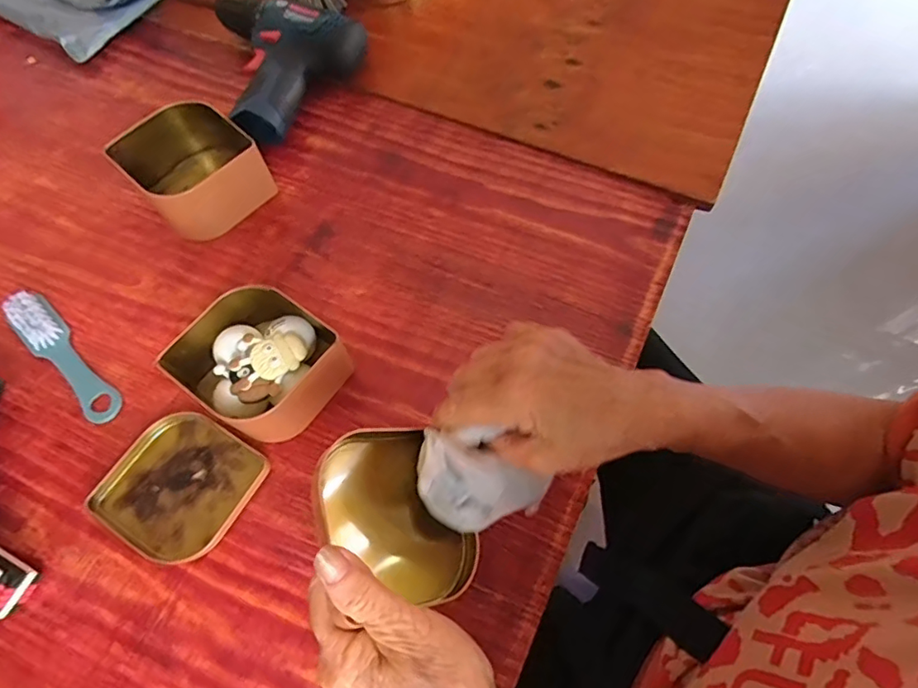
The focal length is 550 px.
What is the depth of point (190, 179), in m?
0.46
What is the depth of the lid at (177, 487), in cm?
41.1
